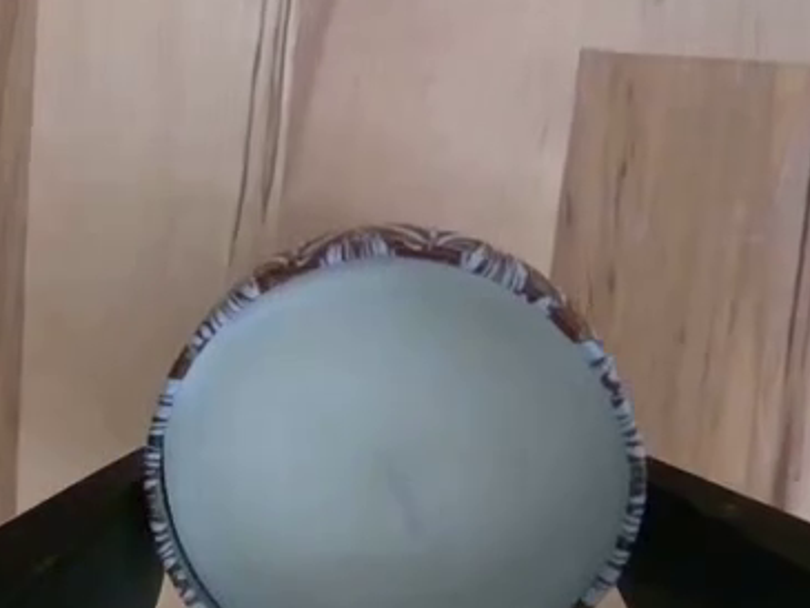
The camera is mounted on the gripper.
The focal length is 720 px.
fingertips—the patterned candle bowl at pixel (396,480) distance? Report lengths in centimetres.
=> about 1.6 cm
